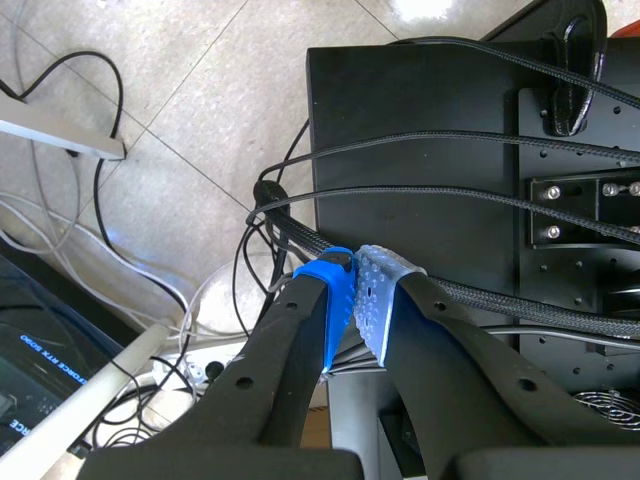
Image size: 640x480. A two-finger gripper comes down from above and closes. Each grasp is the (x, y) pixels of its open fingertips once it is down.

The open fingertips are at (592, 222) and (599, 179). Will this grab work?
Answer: No

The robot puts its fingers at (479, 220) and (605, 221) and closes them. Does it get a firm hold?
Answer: Yes

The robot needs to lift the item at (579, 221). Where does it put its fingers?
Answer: [[440, 212], [446, 167]]

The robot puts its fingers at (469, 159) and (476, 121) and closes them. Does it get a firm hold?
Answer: Yes

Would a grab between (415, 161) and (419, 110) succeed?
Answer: Yes

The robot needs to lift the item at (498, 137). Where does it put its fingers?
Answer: [[412, 158], [414, 114]]

